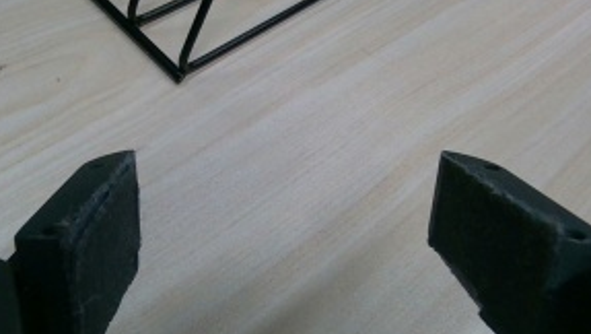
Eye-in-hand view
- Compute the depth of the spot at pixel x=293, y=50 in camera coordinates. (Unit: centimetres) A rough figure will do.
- 19 cm
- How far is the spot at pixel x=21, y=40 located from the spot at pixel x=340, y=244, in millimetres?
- 143 mm
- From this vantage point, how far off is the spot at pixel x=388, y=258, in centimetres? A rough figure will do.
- 15 cm
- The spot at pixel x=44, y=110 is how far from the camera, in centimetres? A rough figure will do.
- 15 cm
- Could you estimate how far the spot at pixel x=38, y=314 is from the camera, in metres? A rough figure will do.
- 0.06 m
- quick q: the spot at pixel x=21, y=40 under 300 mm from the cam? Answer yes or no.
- yes
